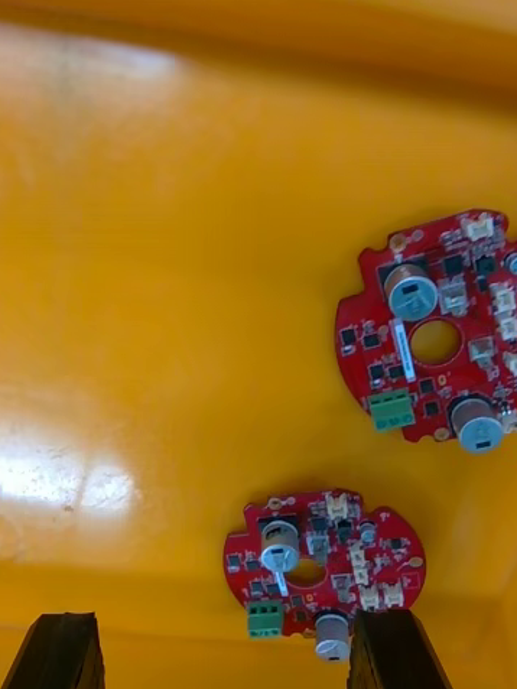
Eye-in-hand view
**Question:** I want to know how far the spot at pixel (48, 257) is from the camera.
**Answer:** Somewhere near 7.9 inches.

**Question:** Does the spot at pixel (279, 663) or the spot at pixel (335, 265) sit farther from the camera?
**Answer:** The more distant is the spot at pixel (279, 663).

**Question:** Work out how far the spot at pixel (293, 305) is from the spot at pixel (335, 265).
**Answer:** They're about 0.8 inches apart.

